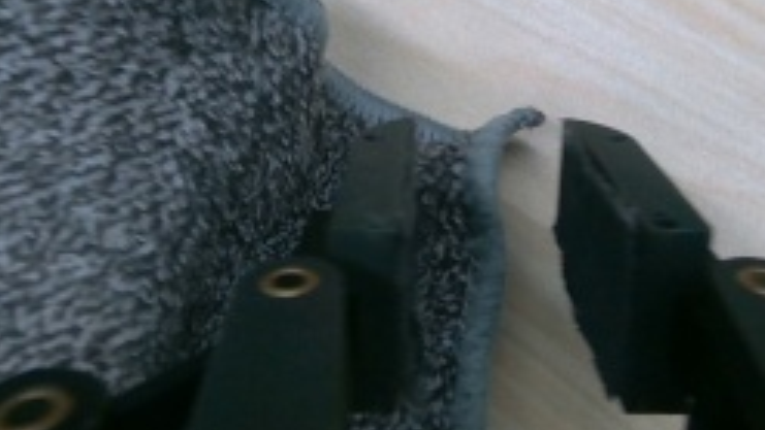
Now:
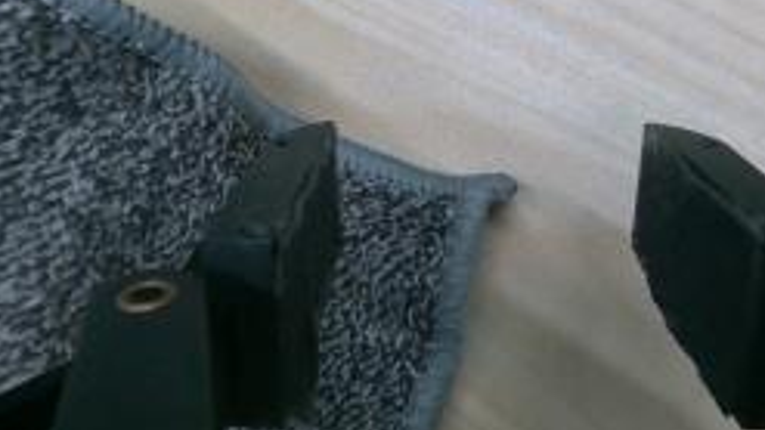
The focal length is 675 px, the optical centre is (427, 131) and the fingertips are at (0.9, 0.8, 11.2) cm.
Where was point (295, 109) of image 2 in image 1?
[367, 66]
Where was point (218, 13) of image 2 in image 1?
out of view
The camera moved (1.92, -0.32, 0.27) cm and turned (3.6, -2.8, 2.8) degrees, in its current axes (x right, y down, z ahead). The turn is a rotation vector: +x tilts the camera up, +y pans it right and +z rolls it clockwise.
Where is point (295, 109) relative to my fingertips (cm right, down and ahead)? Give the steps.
Match in image 1: (367, 66)
Lens distortion: small
Corrected for the turn = (367, 66) rotated by (-3.6, 2.8, -2.8) degrees = (398, 111)
Parallax in x = 398 - 295 = 103 px
Pixels from centre = 398 - 427 = -29 px
Depth = (focal length * move right - pixels from centre * move ahead) / parallax = (675 * 1.92 - (-29) * 0.27) / 103 = (1296 - (-7.83)) / 103 = 1303.83 / 103 = 12.7 cm
Right of the camera = (x - centre x) * depth / focal length = (295 - 427) * 12.7 / 675 = -2.5 cm
Down from the camera = (y - centre y) * depth / focal length = (109 - 131) * 12.7 / 675 = -0.4 cm
From the fingertips = (right, down, depth) - fingertips = (-2.5, -0.4, 12.7) - (0.9, 0.8, 11.2) = (-3.4, -1.2, 1.5) cm
Between the fingers? no
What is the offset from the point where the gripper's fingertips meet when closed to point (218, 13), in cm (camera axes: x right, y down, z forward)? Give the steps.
Match in image 1: out of view, so can't triangulate
Depth ~ 14.5 cm
Right of the camera = (x - centre x) * depth / focal length = (218 - 427) * 14.5 / 675 = -4.5 cm
Down from the camera = (y - centre y) * depth / focal length = (13 - 131) * 14.5 / 675 = -2.5 cm
From the fingertips = (right, down, depth) - fingertips = (-4.5, -2.5, 14.5) - (0.9, 0.8, 11.2) = (-5.4, -3.3, 3.3) cm
Between the fingers? no
